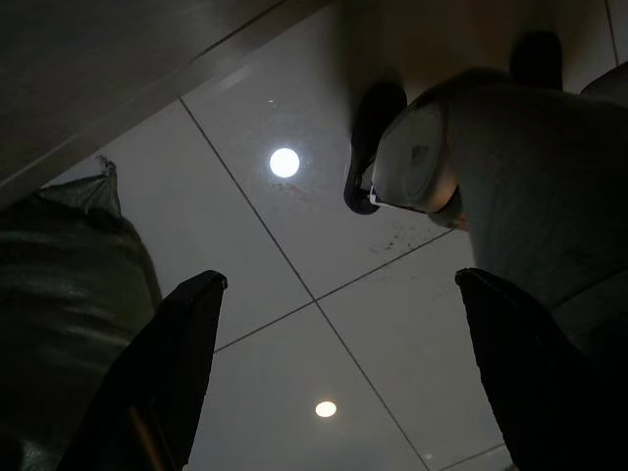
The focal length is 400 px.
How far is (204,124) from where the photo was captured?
0.562m

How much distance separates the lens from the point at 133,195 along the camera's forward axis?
1.928 feet

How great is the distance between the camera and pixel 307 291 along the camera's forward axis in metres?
0.675

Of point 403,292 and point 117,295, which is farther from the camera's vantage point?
point 403,292

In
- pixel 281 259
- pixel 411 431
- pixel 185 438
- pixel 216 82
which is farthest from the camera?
pixel 411 431

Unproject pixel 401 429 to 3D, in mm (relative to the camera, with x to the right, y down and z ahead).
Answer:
(172, 405, 818)

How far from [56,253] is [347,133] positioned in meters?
0.439

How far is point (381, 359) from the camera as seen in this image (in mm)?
742

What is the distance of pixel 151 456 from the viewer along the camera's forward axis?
0.216ft

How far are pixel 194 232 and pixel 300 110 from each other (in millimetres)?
245

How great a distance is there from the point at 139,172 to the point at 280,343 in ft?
1.205

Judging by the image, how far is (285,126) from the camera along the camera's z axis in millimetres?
570

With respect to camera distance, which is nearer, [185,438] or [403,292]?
[185,438]

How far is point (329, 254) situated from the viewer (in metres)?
0.652

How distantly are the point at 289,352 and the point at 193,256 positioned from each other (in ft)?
0.806

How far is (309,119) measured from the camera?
0.569 m

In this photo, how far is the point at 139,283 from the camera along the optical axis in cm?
60.9

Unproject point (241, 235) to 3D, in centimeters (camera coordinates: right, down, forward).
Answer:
(-12.0, 0.5, 62.7)

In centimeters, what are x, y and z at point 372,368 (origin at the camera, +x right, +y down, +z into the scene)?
(10.1, 25.5, 74.9)

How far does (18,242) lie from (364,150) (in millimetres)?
493

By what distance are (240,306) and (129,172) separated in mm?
274

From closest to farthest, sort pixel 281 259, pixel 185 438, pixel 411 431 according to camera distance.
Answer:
pixel 185 438 < pixel 281 259 < pixel 411 431

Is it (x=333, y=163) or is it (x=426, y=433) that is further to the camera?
(x=426, y=433)
